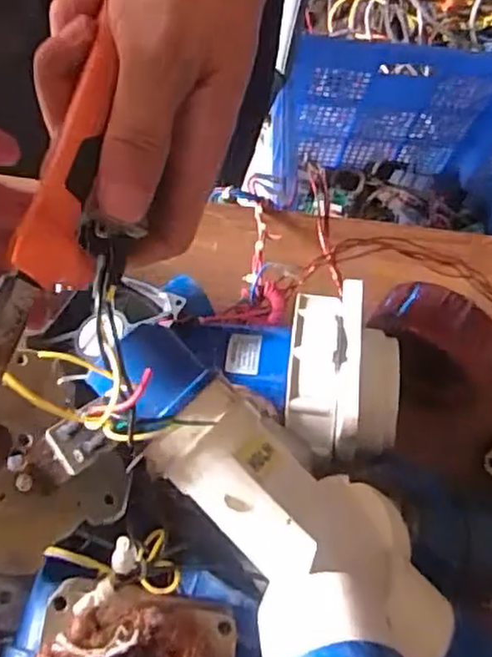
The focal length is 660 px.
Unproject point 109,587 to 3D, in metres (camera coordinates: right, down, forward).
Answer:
(-0.056, 0.104, 0.281)

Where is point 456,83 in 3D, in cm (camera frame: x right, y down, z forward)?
(45.9, -53.8, 141.8)

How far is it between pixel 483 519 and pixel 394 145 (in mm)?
1107

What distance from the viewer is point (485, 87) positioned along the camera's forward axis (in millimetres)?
1372

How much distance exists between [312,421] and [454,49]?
1371 mm

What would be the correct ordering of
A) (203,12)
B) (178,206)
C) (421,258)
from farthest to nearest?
(421,258) > (178,206) > (203,12)

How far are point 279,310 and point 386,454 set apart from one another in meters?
0.118

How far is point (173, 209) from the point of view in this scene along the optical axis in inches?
9.14

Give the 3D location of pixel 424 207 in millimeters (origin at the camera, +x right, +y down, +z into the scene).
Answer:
(317, -218, 1175)

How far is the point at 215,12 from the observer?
194mm

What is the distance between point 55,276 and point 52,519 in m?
0.137

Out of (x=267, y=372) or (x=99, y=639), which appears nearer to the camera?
(x=99, y=639)

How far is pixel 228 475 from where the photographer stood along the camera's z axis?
10.99 inches

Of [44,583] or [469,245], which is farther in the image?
[469,245]

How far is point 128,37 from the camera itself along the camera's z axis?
0.637 ft

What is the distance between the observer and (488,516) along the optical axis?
16.19 inches

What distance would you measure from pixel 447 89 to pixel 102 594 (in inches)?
54.33

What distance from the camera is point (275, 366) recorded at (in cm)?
38.7

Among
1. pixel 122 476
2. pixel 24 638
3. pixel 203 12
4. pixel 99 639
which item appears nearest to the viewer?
pixel 203 12

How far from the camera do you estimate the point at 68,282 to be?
0.197m

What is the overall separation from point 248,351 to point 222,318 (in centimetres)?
7.3

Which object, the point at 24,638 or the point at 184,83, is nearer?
the point at 184,83

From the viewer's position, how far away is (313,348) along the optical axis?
0.367 metres
